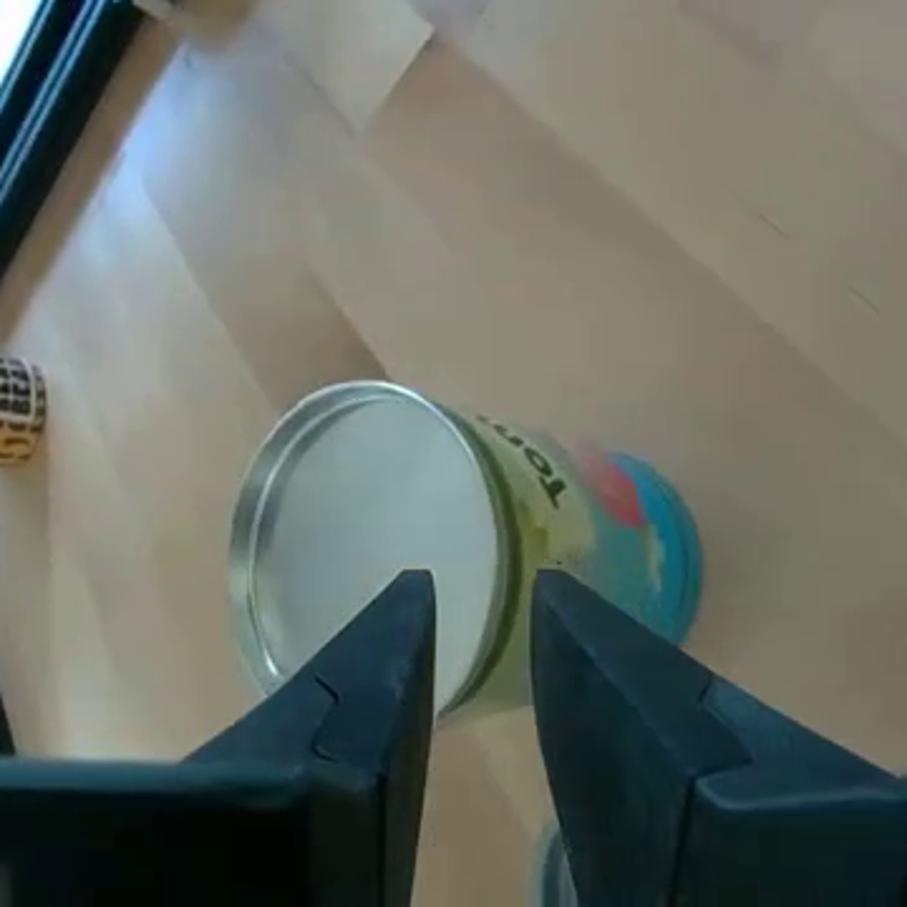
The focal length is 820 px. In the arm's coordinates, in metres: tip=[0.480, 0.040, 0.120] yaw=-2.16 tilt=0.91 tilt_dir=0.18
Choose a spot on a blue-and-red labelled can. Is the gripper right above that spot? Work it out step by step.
Blue-and-red labelled can: at (399, 482)
Going straight down, the gripper lands at: (774, 633)
Gap right in the picture ~ -0.030 m
Gap up in the picture ~ 0.025 m
Picture right, in the arm's axes = (cos(yaw), sin(yaw)) = (cos(-2.16), sin(-2.16)) = (-0.556, -0.831)
Picture up, in the arm's axes = (-sin(yaw), cos(yaw)) = (0.831, -0.556)
Move = gap right * picture right + gap up * picture up = -0.030 * (-0.556, -0.831) + 0.025 * (0.831, -0.556) = (0.037, 0.011) m
Target = tip + move = (0.480, 0.040) + (0.037, 0.011) = (0.517, 0.051) m
Length of the move = sqrt(0.037**2 + 0.011**2) = 0.039 m
Lined up (within 0.02 m)? 0.039 >= 0.02, so no
